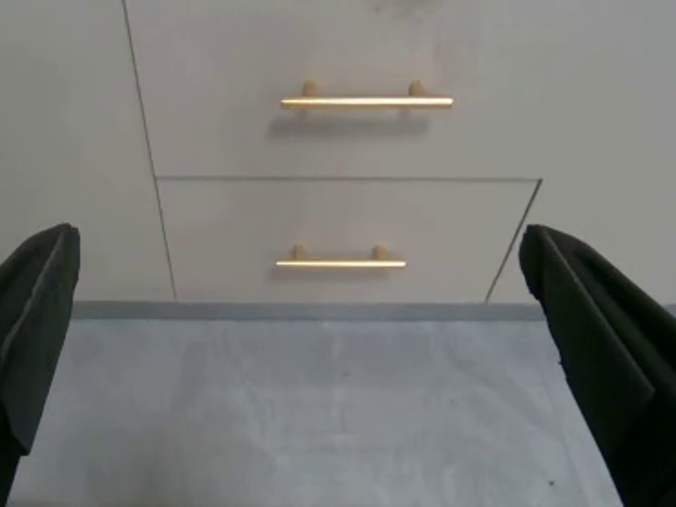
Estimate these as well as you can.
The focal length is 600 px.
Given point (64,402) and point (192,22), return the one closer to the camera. It's point (192,22).
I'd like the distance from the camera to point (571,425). About 30.8 inches.
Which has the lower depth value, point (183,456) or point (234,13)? Looks like point (234,13).
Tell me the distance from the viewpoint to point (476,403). It's roughly 30.9 inches from the lens.
